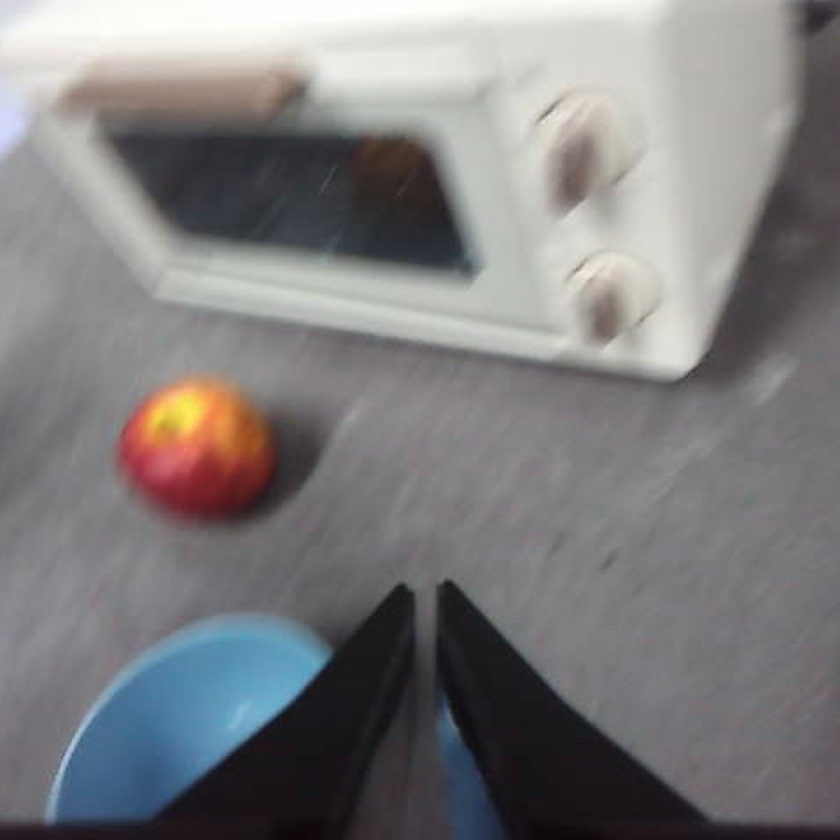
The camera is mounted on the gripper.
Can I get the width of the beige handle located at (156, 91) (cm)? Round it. 2 cm
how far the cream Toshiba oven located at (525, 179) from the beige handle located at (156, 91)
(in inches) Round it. 7 in
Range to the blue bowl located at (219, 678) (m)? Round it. 0.33 m
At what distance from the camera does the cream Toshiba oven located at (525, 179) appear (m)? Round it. 0.32 m
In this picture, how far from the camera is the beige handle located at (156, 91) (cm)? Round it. 35 cm
